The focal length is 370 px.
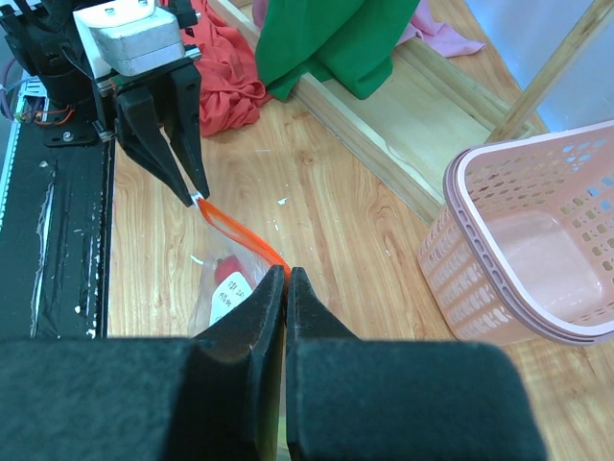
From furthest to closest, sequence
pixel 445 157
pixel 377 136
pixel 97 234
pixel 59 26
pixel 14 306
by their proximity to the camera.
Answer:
1. pixel 445 157
2. pixel 377 136
3. pixel 97 234
4. pixel 14 306
5. pixel 59 26

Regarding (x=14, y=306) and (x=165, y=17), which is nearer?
(x=165, y=17)

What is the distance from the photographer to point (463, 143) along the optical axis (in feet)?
1.98

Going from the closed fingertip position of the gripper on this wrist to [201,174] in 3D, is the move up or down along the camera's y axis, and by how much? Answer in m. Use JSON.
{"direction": "up", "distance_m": 0.068}

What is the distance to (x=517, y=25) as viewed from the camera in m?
0.70

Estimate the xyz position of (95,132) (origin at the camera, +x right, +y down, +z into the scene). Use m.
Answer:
(-0.306, -0.141, 0.543)

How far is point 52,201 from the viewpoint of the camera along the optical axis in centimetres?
48.8

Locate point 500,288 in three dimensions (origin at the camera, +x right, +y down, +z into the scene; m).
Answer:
(0.159, 0.049, 0.301)

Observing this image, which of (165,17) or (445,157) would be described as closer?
(165,17)

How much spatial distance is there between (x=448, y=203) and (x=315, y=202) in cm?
22.2

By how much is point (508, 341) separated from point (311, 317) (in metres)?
0.37

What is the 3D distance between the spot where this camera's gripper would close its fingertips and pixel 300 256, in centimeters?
33.9

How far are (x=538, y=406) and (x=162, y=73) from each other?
0.52 metres

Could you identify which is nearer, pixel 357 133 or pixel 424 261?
pixel 424 261

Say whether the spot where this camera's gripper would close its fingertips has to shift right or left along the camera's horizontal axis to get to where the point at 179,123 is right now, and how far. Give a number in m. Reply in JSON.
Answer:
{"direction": "left", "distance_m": 0.094}

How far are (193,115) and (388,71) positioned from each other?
0.45m

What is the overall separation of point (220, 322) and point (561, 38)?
776mm

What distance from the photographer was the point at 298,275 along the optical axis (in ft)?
0.44

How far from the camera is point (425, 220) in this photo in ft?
1.73

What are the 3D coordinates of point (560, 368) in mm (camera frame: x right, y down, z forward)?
(312, 171, 449)

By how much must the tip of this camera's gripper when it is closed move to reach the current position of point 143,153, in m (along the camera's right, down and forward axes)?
(-0.132, -0.084, 0.171)

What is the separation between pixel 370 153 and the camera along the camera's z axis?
54.3cm

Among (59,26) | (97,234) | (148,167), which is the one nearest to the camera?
(59,26)

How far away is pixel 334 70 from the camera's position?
60.7 cm

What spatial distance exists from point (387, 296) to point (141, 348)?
18.16 inches

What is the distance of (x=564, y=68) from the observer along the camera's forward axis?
1.238 feet

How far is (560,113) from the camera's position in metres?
0.64
